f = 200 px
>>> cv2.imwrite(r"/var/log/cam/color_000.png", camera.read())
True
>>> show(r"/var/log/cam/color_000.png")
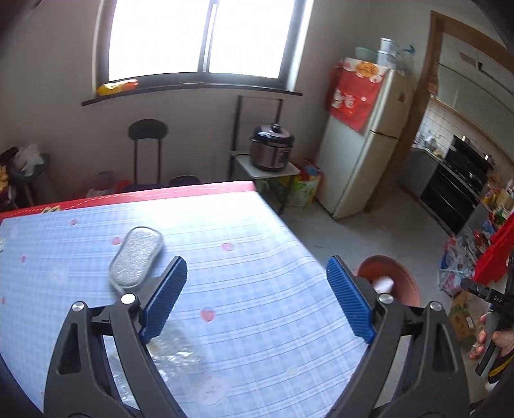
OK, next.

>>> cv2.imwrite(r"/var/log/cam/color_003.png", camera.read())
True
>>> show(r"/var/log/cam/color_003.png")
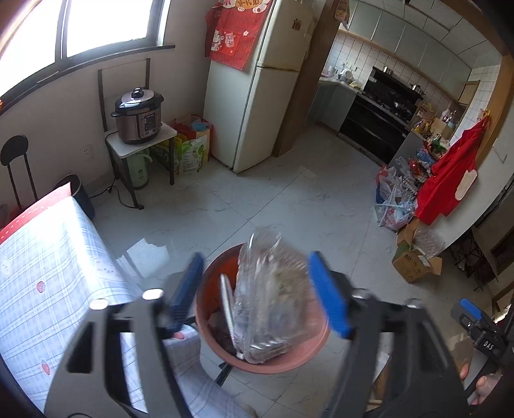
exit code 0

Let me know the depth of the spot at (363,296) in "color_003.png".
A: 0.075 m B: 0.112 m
A
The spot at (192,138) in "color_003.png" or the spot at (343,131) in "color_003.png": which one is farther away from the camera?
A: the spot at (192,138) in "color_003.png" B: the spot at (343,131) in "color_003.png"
B
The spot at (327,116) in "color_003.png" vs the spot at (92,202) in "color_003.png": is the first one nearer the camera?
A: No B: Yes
A
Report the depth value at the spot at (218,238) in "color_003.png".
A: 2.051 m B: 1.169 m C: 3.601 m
B
